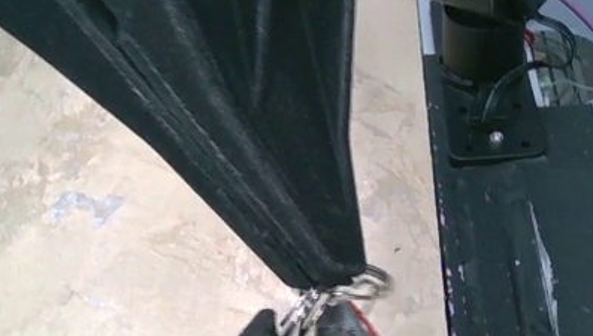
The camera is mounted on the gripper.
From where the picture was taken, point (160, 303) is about 43.1cm away.
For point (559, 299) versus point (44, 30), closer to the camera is point (44, 30).
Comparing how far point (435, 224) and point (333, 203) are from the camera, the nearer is point (333, 203).
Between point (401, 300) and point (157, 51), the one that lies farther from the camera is point (401, 300).
